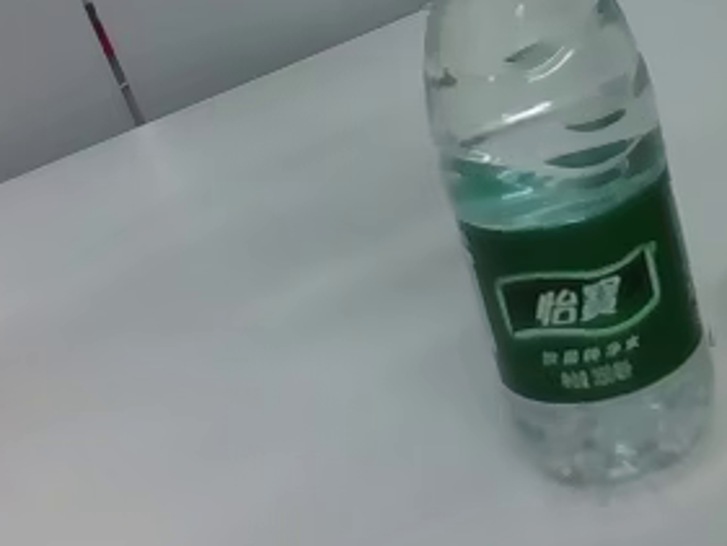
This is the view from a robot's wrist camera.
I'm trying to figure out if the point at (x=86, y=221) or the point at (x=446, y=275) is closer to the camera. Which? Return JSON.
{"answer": "point at (x=446, y=275)"}

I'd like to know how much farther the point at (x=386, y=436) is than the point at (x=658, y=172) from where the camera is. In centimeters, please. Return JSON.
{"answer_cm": 9.5}

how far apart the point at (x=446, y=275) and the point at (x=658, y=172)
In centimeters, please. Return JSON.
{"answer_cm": 18.1}

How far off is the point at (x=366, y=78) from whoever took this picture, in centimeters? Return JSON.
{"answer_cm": 78.1}

